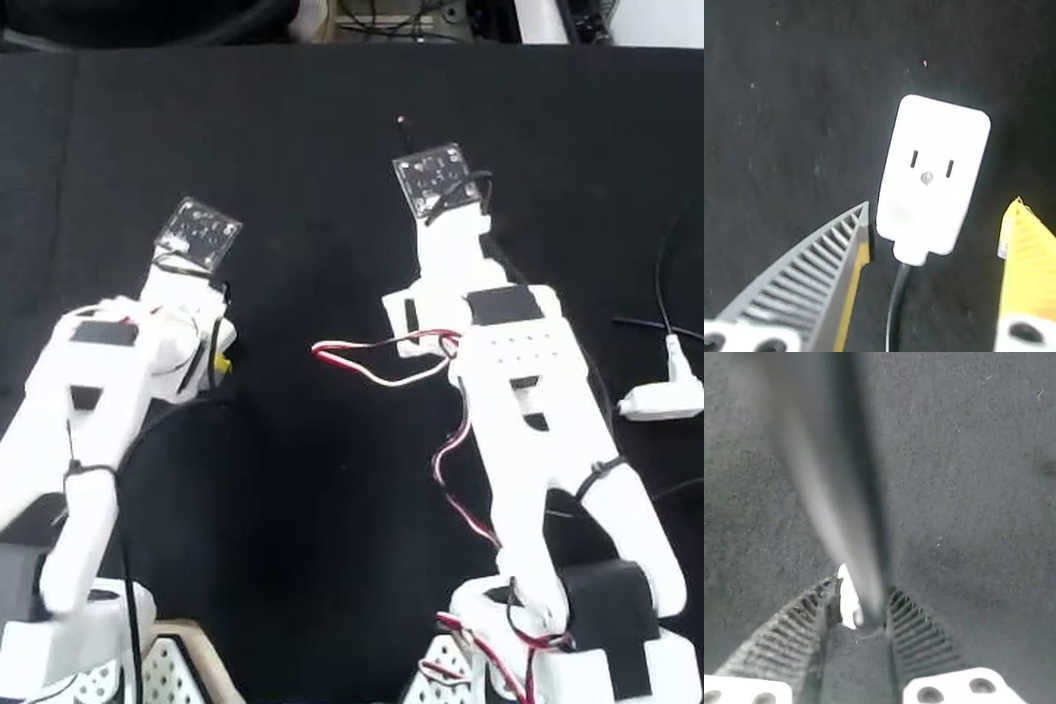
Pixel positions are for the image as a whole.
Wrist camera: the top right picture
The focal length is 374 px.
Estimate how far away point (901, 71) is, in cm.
14.6
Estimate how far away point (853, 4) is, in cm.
14.8
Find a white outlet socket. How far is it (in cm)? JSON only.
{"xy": [933, 174], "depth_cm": 12.5}
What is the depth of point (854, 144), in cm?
15.1
